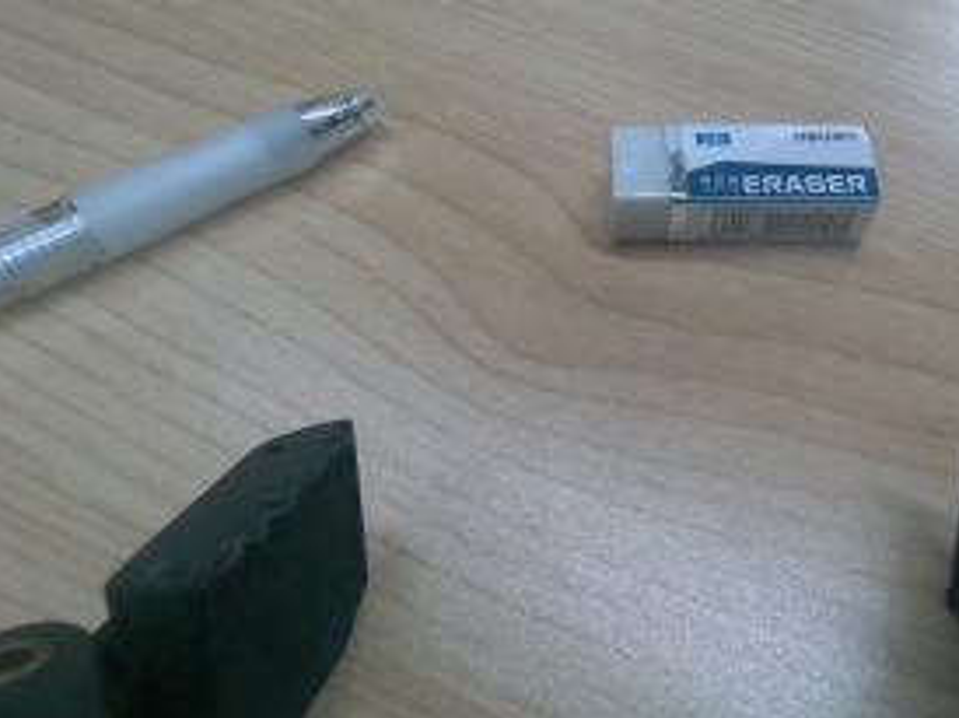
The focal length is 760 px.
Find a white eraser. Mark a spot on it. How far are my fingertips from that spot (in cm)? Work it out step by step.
Where the fingertips would meet: pixel (653, 463), depth ≈ 11.2 cm
White eraser: pixel (715, 183), depth ≈ 12.3 cm
Ahead = object depth - fingertip depth = 12.3 - 11.2 = 1.1 cm
Right of the fingertips ≈ 1.1 cm
Down from the fingertips ≈ -4.5 cm
Straight-line distance = √(ahead² + right² + down²) = √(1.1² + 1.1² + (-4.5)²) = 4.8 cm
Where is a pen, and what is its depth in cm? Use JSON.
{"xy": [85, 229], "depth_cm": 12.2}
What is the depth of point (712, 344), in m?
0.123
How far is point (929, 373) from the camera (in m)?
0.122
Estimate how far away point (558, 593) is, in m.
0.104
